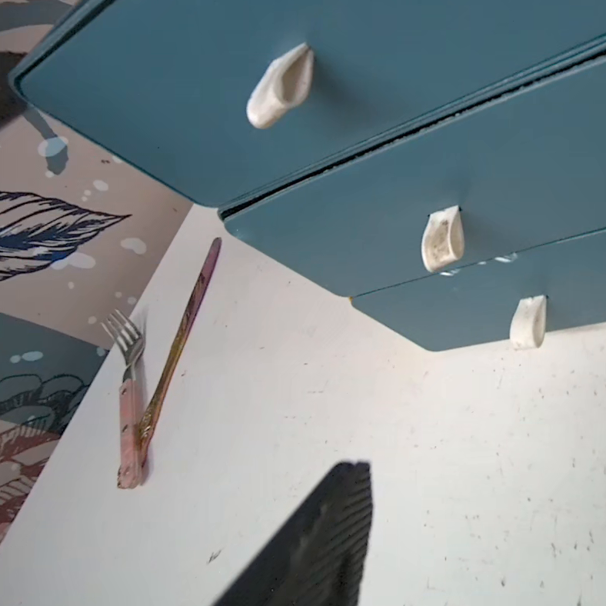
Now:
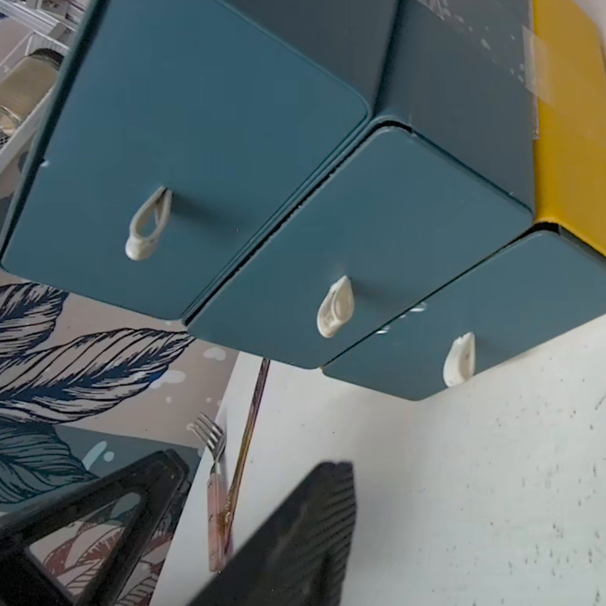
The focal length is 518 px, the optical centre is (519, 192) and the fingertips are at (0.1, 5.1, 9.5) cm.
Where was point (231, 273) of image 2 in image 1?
[319, 170]
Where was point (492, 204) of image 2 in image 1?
out of view
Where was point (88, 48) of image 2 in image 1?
out of view
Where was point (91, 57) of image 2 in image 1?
out of view
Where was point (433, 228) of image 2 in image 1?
[594, 179]
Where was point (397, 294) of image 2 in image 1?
[506, 239]
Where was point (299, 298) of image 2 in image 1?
[391, 218]
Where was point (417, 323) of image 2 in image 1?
[494, 273]
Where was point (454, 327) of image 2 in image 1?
[533, 286]
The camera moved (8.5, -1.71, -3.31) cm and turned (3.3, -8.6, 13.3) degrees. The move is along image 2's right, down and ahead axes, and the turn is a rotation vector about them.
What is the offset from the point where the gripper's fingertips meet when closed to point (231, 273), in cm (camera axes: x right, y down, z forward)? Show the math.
In image 1: (319, 170)
Lens distortion: small
Corrected for the turn = (319, 170) rotated by (-3.3, 8.6, -13.3) degrees = (407, 236)
Parallax in x = 407 - 231 = 176 px
Pixels from centre = 407 - 519 = -112 px
Depth = (focal length * move right - pixels from centre * move ahead) / parallax = (518 * 8.5 - (-112) * (-3.31)) / 176 = (4403 - 370.72) / 176 = 4032.28 / 176 = 22.9 cm
Right of the camera: about -12.8 cm
Down from the camera: about 3.3 cm
From the fingertips = (right, down, depth) - fingertips = (-12.8, 3.3, 22.9) - (0.1, 5.1, 9.5) = (-12.9, -1.8, 13.4) cm
Between the fingers? no
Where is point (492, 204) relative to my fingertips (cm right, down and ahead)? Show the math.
In image 1: out of view, so can't triangulate
Estimated depth: about 19.8 cm
Right of the camera = (x - centre x) * depth / focal length = (492 - 519) * 19.8 / 518 = -1.0 cm
Down from the camera = (y - centre y) * depth / focal length = (204 - 192) * 19.8 / 518 = 0.5 cm
From the fingertips = (right, down, depth) - fingertips = (-1.0, 0.5, 19.8) - (0.1, 5.1, 9.5) = (-1.1, -4.6, 10.3) cm
Between the fingers? no
